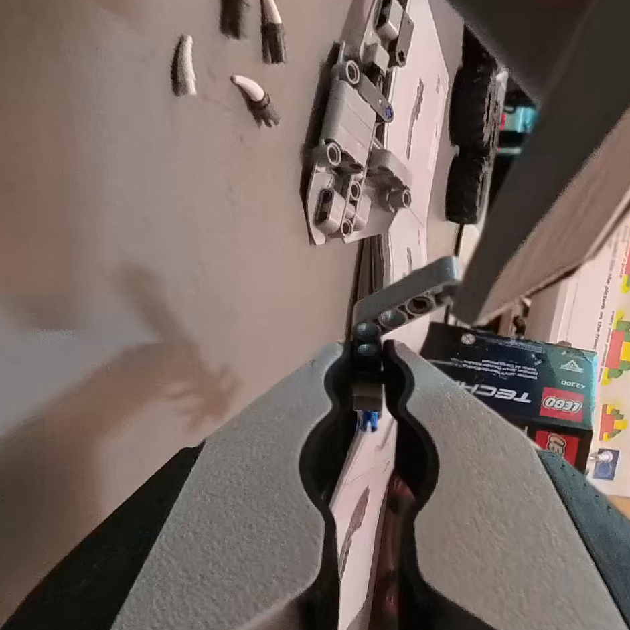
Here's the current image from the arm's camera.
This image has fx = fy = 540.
real distance the point at [109, 288] to the point at [507, 584] ... 10.1 centimetres
the point at [567, 438] camera range ... 35.9 centimetres
dist the point at [150, 140] to the point at [49, 432] ... 6.8 centimetres
estimated depth of the point at [498, 595] ... 6.3 centimetres
